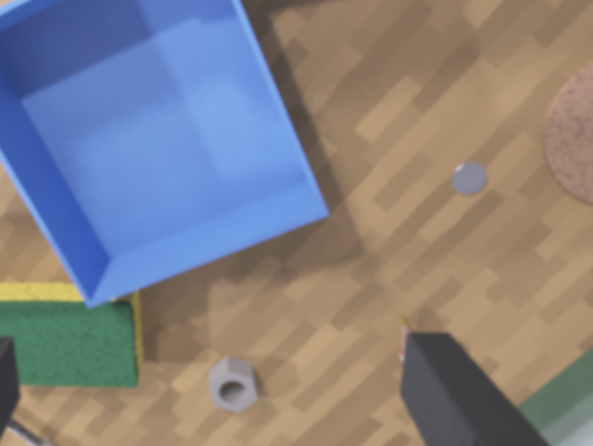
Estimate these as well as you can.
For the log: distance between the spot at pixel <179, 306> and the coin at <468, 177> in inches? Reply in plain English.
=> About 8.4 inches, straight-line.
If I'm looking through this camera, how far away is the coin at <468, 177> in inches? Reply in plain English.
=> It's 14.0 inches away.
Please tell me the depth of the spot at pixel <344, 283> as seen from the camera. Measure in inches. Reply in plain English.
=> About 15.0 inches from the camera.
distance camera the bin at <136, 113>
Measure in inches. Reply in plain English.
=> I'd estimate 12.3 inches.
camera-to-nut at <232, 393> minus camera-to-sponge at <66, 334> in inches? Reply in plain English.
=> The nut at <232, 393> is farther by 2.3 inches.
